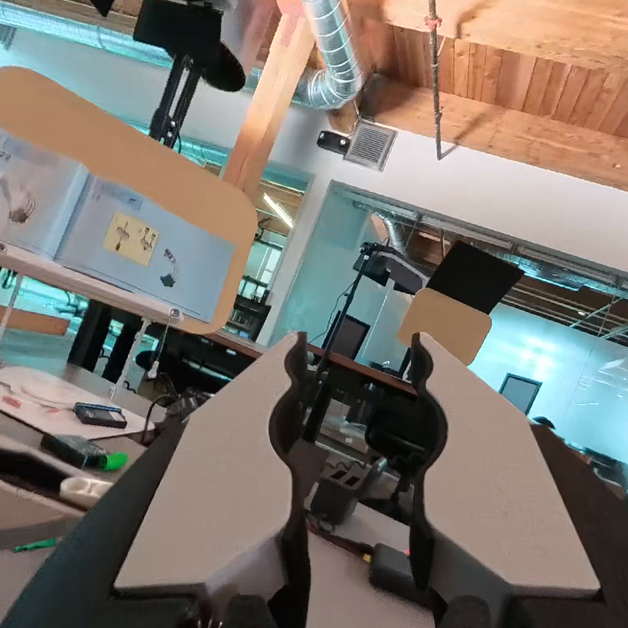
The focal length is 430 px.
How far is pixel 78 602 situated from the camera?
0.060 metres

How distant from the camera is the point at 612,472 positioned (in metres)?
3.251

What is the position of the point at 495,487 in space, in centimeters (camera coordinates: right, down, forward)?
(3.3, 3.2, 7.1)

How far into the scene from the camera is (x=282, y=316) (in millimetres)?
4354

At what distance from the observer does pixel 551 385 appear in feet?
11.401

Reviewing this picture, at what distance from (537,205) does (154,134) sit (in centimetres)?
373.4

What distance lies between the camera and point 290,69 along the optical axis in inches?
126.07

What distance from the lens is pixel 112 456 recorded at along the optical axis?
0.448 m

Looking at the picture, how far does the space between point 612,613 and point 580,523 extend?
0.049ft

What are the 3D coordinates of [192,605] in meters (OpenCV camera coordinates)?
(-0.017, 0.042, 0.058)

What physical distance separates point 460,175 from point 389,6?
4.805ft

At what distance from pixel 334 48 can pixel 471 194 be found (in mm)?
1731

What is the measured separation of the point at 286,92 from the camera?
10.592 feet

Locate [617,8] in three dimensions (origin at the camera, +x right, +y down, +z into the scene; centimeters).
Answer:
(178.1, -173.0, 258.7)

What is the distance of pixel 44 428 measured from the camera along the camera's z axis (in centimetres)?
48.6

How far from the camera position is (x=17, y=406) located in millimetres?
519

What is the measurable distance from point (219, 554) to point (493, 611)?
0.043 m
